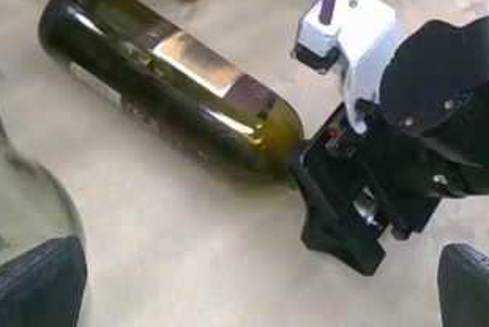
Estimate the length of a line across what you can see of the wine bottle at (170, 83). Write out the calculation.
Real size ≈ 7.1 cm
Opposite edges: (144, 124), (199, 42)
Apparent size = √((199 − 144)² + (124 − 42)²) = 99 px
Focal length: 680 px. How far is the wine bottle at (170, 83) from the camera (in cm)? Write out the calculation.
Distance from the camera = focal length × real size / apparent size = 680 × 7.1 / 99 = 48.8 cm
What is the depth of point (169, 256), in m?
0.490
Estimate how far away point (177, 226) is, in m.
0.501
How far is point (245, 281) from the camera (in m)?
0.495
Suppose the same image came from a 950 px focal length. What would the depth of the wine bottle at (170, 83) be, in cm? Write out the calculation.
Distance from the camera = focal length × real size / apparent size = 950 × 7.1 / 99 = 68.1 cm
